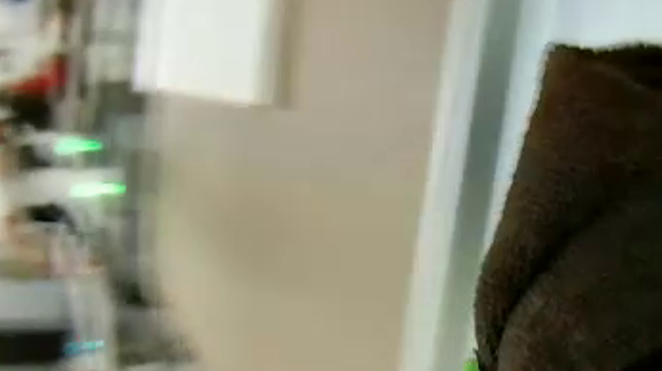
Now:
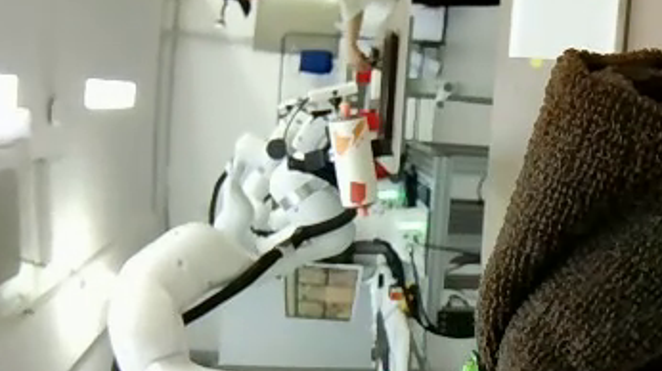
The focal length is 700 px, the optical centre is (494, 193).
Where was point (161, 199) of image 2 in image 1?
out of view
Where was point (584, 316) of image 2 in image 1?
moved
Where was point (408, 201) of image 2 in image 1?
[107, 153]
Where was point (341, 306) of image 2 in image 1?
[39, 266]
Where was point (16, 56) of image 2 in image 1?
out of view
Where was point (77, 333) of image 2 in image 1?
out of view
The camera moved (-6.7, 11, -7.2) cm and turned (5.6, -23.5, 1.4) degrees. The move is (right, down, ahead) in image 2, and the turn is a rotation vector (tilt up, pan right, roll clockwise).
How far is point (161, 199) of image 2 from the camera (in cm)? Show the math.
Match in image 1: out of view, so can't triangulate
Depth ≈ 503.3 cm
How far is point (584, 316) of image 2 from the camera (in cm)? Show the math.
Match in image 1: it moved, so can't triangulate
Depth ≈ 12.0 cm
